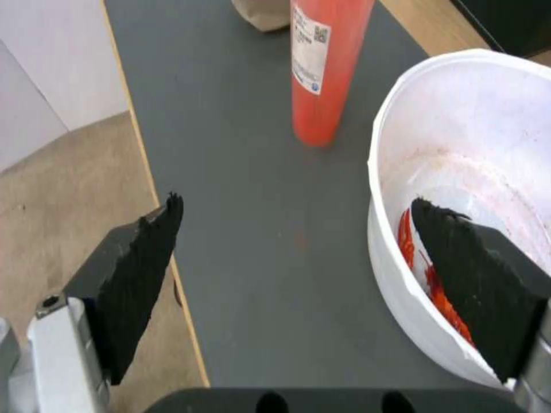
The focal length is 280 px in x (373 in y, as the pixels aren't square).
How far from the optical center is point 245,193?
12.57 inches

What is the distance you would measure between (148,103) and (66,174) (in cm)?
114.2

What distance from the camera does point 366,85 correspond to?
38.3 centimetres

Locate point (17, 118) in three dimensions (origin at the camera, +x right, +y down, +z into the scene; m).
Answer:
(-1.097, -0.278, 1.169)

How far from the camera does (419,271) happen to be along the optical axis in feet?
0.913

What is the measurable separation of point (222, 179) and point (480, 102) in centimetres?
28.5

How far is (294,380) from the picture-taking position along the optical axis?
249mm

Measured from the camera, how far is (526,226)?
0.972 ft

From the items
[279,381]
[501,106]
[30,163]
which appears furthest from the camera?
[30,163]

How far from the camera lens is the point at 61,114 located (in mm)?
1246

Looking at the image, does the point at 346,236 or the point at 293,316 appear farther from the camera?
the point at 346,236

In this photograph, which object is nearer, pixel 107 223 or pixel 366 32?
pixel 366 32

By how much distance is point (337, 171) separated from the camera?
330 millimetres

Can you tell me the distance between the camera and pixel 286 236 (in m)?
0.300

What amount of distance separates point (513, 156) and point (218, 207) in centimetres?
32.6

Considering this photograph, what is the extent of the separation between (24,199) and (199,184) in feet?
4.286

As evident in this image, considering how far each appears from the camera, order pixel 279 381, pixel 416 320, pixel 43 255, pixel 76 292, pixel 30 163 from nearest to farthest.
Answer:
pixel 76 292 < pixel 416 320 < pixel 279 381 < pixel 43 255 < pixel 30 163

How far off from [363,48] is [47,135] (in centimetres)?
146.6

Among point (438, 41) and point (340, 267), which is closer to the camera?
point (340, 267)

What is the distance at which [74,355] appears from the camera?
0.058m

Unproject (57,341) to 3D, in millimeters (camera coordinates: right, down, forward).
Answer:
(-48, 22, 60)

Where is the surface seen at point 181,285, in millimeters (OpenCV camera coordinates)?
(-95, 60, 279)

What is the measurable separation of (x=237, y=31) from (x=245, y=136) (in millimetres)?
154
